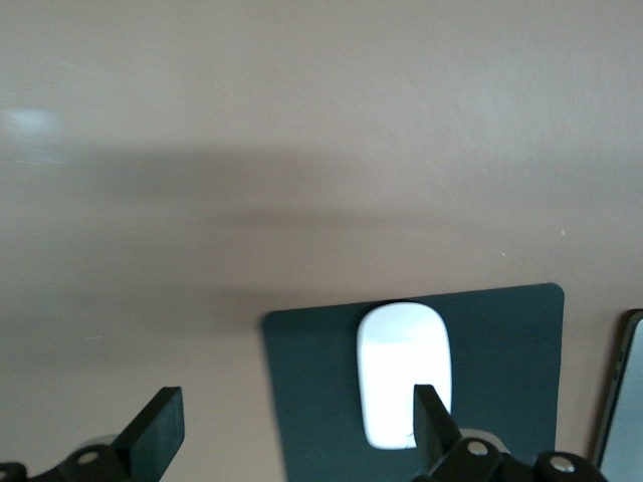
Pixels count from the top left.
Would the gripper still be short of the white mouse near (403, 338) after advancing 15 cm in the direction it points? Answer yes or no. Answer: no
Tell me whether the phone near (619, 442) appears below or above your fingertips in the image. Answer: below
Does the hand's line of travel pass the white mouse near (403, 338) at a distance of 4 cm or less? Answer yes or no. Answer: no
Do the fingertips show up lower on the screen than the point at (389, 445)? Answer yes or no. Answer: no
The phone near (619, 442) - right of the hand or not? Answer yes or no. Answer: yes
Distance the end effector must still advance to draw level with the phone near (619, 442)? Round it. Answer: 11 cm
